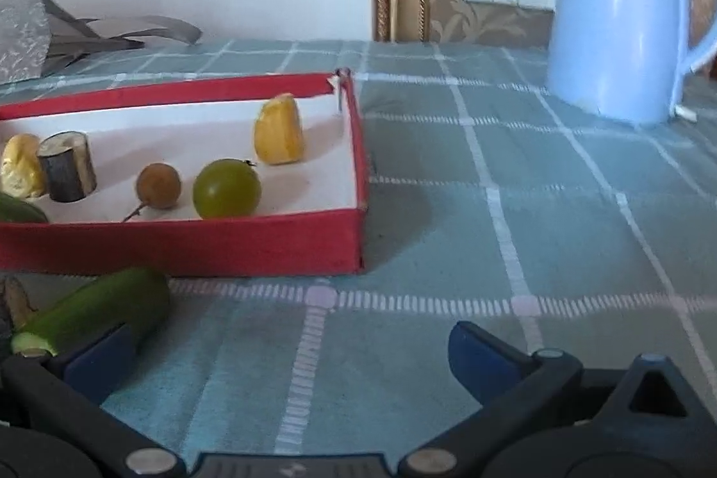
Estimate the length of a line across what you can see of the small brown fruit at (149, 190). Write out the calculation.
Actual size: about 2.6 cm
Edge pixels: (134, 187), (179, 197)
Size in the image = sqrt((179 - 134)^2 + (197 - 187)^2) = 46 px
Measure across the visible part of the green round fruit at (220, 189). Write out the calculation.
Actual size: about 3.6 cm
Edge pixels: (191, 189), (261, 189)
Size in the image = 261 - 191 = 70 px
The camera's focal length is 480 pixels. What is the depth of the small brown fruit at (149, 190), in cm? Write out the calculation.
Depth = focal length * actual size / size in the image = 480 * 2.6 / 46 = 27.1 cm
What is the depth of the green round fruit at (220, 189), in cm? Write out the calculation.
Depth = focal length * actual size / size in the image = 480 * 3.6 / 70 = 24.7 cm
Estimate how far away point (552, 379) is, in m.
0.075
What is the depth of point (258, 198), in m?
0.246
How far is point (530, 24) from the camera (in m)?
0.627
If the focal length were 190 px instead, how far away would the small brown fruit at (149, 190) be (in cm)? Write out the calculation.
Depth = focal length * actual size / size in the image = 190 * 2.6 / 46 = 10.7 cm
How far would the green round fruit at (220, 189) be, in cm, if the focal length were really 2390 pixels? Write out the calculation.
Depth = focal length * actual size / size in the image = 2390 * 3.6 / 70 = 122.9 cm
